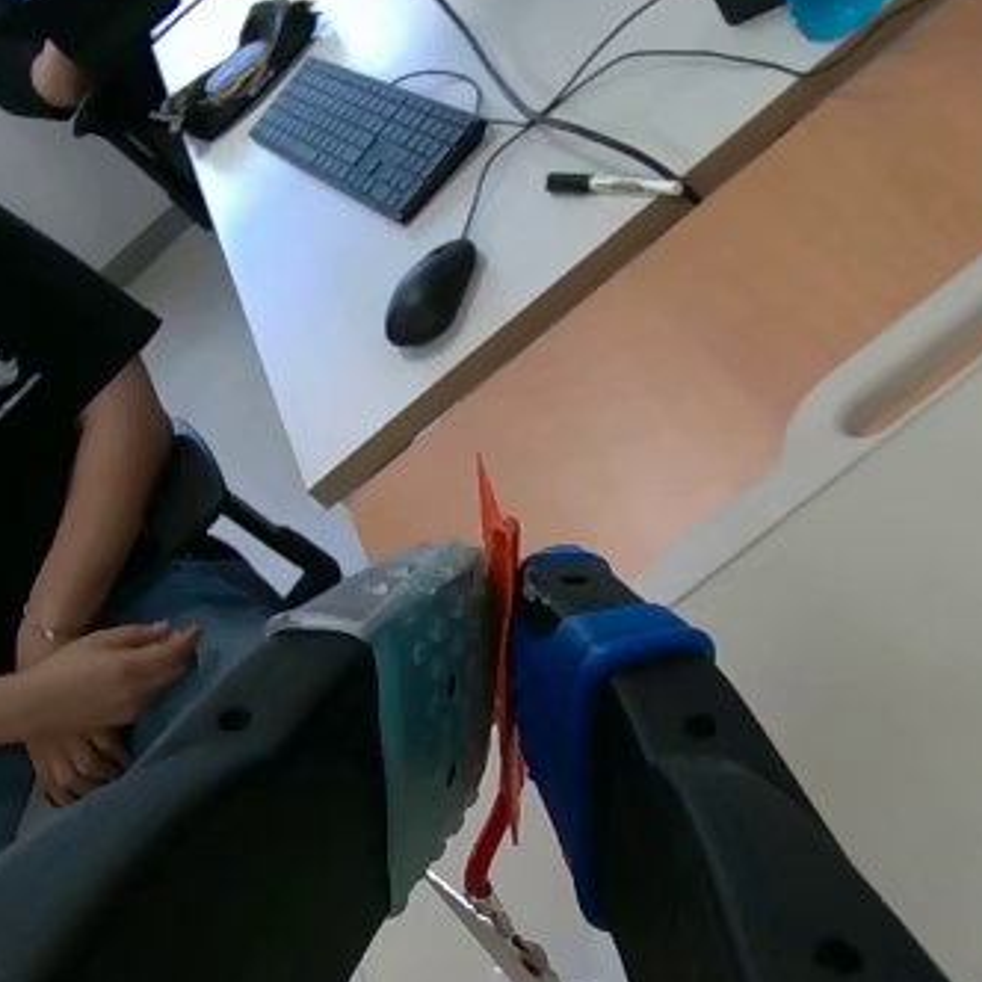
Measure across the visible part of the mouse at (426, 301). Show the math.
Physical size ≈ 9.7 cm
Opposite edges: (403, 349), (457, 240)
Size in the image = √((457 - 403)² + (349 - 240)²) = 122 px
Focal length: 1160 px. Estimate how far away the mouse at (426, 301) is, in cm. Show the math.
Depth = focal length · physical size / size in the image = 1160 · 9.7 / 122 = 92.2 cm
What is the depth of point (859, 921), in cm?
6.8
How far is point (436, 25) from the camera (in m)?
1.16
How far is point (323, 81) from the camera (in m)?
1.20
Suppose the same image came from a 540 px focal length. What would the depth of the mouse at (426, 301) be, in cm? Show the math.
Depth = focal length · physical size / size in the image = 540 · 9.7 / 122 = 42.9 cm
